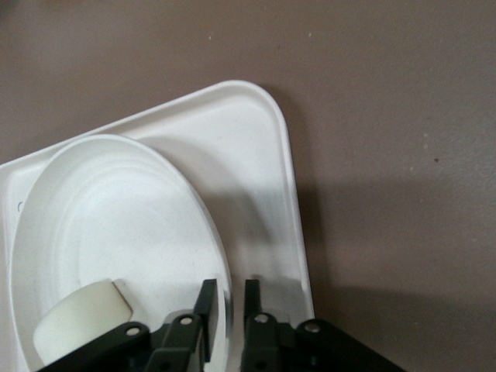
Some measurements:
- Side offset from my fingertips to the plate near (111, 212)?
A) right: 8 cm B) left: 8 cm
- B
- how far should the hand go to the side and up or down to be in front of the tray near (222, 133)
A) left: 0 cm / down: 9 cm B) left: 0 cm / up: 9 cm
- B
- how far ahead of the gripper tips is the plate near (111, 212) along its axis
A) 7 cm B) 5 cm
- B
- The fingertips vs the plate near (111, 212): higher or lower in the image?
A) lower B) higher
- A
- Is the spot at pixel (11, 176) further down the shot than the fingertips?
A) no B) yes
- A
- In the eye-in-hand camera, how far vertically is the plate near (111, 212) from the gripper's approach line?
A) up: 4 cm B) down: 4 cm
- A
